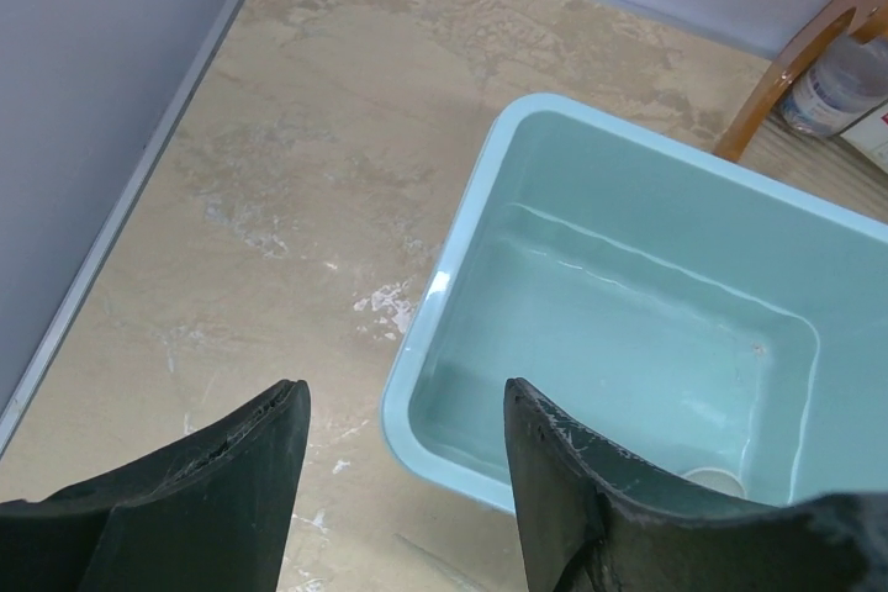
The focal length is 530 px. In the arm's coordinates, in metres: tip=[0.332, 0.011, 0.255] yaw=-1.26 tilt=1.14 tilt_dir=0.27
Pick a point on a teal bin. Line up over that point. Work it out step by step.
Teal bin: at (717, 313)
Where the gripper would land: (394, 416)
Gap right in the picture: about 0.252 m
Gap up in the picture: about 0.094 m
Picture right, in the arm's axes = (cos(yaw), sin(yaw)) = (cos(-1.26), sin(-1.26)) = (0.306, -0.952)
Picture up, in the arm's axes = (-sin(yaw), cos(yaw)) = (0.952, 0.306)
Move = gap right * picture right + gap up * picture up = 0.252 * (0.306, -0.952) + 0.094 * (0.952, 0.306) = (0.167, -0.211) m
Target = tip + move = (0.332, 0.011) + (0.167, -0.211) = (0.499, -0.200) m
Distance to move = sqrt(0.167^2 + (-0.211)^2) = 0.269 m
Lined up before moving (within 0.02 m)? 0.269 >= 0.02, so no
